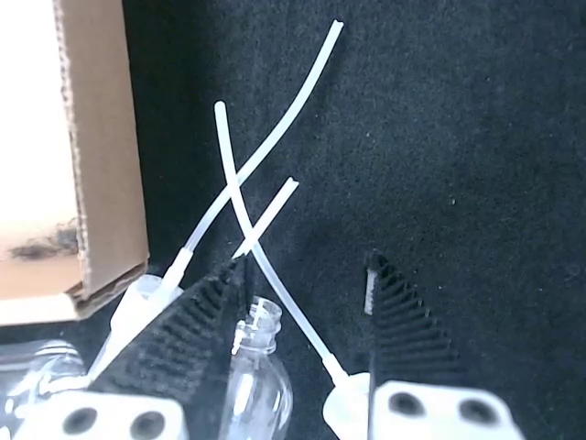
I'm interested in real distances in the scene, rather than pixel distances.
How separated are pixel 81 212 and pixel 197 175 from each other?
52 mm

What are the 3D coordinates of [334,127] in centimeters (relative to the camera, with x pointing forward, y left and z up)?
(14.3, -1.6, 3.0)

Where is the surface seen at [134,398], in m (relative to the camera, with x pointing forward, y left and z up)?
(0.074, 0.027, -0.033)

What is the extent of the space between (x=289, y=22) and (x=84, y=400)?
123mm

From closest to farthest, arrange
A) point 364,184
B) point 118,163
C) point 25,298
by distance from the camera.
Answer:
point 25,298
point 118,163
point 364,184

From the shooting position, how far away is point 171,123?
0.142 meters

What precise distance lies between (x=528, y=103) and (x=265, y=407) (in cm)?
13.7

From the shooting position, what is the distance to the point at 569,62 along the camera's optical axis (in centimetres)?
14.1

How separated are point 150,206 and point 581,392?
0.558 ft

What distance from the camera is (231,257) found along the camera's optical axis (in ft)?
0.476

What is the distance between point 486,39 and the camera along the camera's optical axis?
14.0 centimetres

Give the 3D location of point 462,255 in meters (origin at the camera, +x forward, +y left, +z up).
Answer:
(0.147, -0.062, -0.014)

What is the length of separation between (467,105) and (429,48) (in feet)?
0.076

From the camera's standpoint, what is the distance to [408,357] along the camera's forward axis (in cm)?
9.2

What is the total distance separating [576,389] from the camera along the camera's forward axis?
0.497 ft

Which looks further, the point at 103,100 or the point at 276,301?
the point at 276,301

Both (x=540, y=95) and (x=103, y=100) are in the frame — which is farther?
(x=540, y=95)

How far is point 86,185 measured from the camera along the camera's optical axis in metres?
0.098

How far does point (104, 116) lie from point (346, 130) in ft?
0.249

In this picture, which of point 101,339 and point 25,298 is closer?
point 25,298

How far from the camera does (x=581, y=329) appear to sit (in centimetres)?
15.0

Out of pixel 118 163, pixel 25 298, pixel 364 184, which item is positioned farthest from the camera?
pixel 364 184

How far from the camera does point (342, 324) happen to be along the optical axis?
149 millimetres
